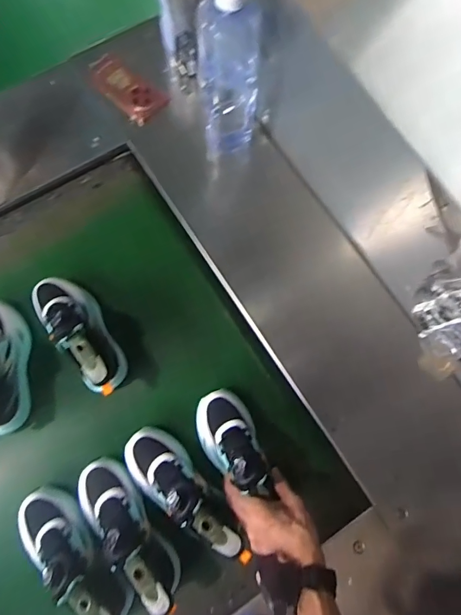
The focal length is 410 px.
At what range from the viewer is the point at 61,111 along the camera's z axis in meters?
1.022

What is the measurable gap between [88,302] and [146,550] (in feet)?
1.300

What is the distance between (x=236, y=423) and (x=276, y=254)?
33.4 centimetres

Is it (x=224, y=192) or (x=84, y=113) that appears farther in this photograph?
(x=84, y=113)

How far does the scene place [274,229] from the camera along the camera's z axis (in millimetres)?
816

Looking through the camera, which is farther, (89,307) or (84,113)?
(84,113)

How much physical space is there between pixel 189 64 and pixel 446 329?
0.768m

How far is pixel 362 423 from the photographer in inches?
27.22

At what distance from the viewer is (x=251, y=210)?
32.59 inches

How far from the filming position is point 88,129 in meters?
1.079

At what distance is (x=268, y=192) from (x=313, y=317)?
26.6 cm

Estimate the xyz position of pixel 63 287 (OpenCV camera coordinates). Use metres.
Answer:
(-0.289, -0.035, 0.717)

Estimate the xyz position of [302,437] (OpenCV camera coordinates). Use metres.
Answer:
(0.124, 0.224, 0.715)

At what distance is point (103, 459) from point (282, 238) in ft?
1.661

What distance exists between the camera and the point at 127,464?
0.650 m

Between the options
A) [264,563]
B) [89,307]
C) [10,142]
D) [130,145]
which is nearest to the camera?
[264,563]

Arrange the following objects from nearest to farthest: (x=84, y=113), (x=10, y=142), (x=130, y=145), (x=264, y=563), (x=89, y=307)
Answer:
(x=264, y=563), (x=89, y=307), (x=130, y=145), (x=10, y=142), (x=84, y=113)

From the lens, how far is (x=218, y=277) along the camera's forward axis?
737mm

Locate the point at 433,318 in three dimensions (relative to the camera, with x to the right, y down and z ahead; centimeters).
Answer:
(15.1, 0.8, 30.8)

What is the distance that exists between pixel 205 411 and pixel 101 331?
22.3cm

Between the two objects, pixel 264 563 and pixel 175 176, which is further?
pixel 175 176

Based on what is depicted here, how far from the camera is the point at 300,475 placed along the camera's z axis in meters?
0.731

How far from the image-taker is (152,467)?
63.8 cm
